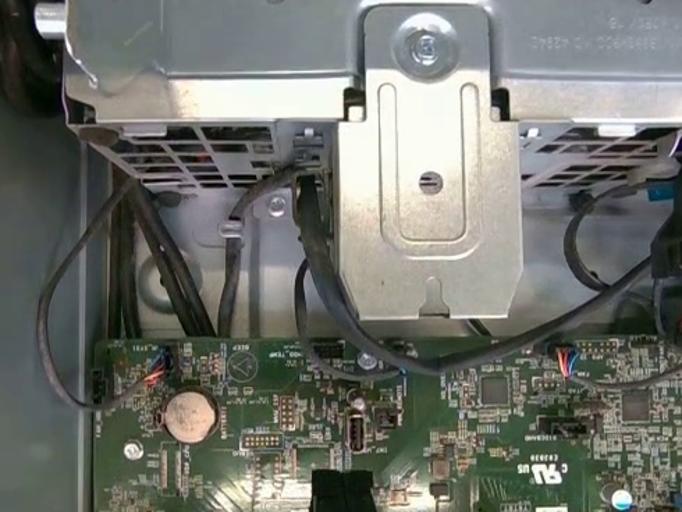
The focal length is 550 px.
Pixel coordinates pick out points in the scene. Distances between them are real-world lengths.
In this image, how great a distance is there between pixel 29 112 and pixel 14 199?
28mm

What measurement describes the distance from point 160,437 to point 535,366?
0.15 metres

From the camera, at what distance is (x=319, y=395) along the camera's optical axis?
220 mm

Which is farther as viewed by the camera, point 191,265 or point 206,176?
point 191,265

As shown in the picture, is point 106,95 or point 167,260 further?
point 167,260

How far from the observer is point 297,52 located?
0.15 meters

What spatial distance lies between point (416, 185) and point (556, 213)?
12.8 cm

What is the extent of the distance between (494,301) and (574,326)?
0.09 metres

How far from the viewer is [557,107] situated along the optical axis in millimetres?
154

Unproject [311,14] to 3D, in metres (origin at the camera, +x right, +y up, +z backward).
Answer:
(-0.008, 0.064, -0.149)

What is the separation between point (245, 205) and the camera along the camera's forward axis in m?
0.23

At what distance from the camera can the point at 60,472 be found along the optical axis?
18.8 centimetres

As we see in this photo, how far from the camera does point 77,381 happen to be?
202mm

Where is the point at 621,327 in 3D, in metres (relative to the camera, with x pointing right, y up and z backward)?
(0.122, -0.031, -0.246)

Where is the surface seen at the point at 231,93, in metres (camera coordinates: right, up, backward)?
(-0.029, 0.043, -0.147)

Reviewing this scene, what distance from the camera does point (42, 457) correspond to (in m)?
0.17

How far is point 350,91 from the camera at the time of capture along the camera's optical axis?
0.15 metres

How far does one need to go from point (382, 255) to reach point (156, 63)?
7.5 cm

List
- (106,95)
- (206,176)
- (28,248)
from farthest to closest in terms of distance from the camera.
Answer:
(206,176) > (28,248) > (106,95)

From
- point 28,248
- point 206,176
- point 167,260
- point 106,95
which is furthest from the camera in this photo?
point 167,260

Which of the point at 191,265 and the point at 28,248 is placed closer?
the point at 28,248

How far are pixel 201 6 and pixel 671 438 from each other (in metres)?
0.24

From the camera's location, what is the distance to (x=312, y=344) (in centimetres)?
22.1
